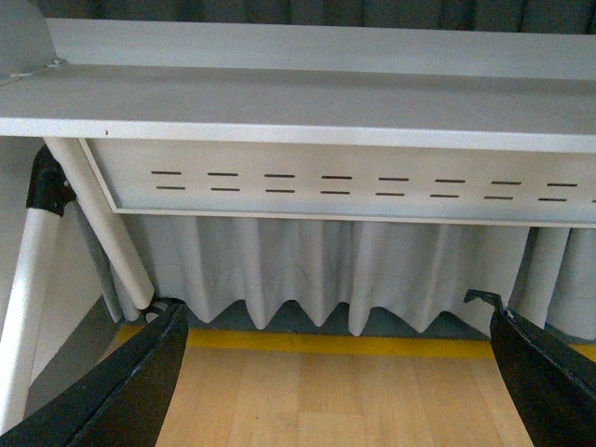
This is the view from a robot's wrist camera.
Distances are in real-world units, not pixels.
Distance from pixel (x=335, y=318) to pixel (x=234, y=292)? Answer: 23.9 cm
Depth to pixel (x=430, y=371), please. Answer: 76.9 cm
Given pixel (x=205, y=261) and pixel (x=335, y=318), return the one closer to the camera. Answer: Pixel (x=205, y=261)
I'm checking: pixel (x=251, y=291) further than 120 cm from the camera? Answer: No
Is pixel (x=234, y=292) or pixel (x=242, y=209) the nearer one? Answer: Pixel (x=242, y=209)
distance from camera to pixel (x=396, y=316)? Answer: 86.6 cm
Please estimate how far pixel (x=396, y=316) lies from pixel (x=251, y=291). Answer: 34.9 cm
